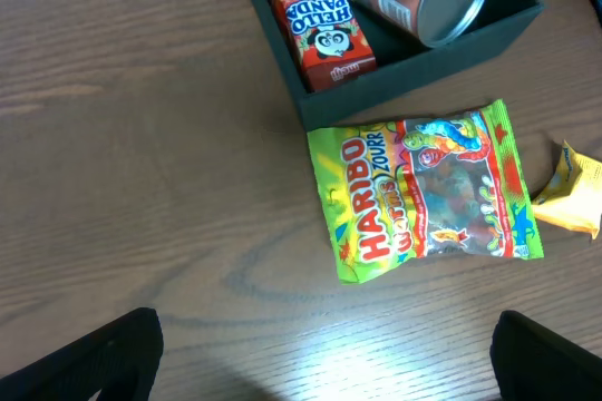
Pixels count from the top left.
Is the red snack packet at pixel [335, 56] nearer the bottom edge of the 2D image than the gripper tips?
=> No.
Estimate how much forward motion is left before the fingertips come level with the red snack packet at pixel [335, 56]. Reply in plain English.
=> The forward distance from the fingertips along the gripper's pointing direction to the red snack packet at pixel [335, 56] is 24.2 cm.
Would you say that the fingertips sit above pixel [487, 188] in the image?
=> No.
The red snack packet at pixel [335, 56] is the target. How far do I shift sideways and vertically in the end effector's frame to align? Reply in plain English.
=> Aligning the claw with the red snack packet at pixel [335, 56] in the gripper's frame takes 0.9 cm right and 4.9 cm up.
